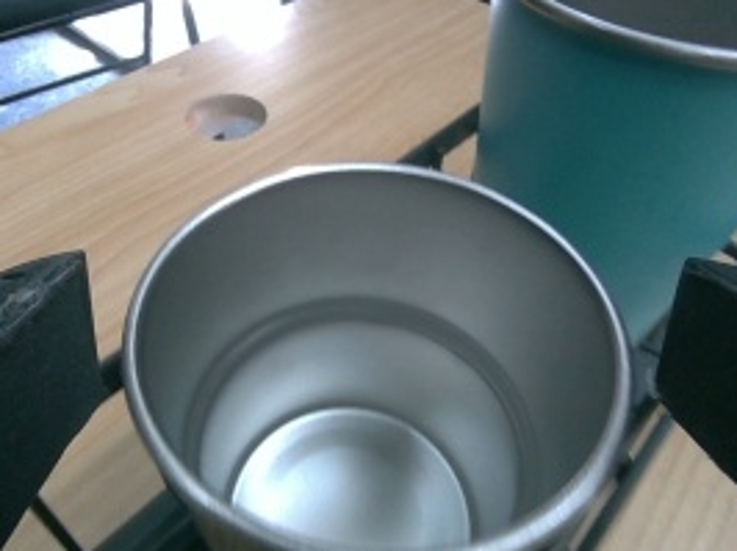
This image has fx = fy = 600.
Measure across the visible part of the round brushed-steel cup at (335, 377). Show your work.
Physical size ≈ 7.1 cm
Edges: (123, 377), (630, 377)
Size in pixels = 630 − 123 = 507 px
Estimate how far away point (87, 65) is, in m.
1.567
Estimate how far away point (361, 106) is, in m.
0.373
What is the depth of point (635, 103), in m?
0.113
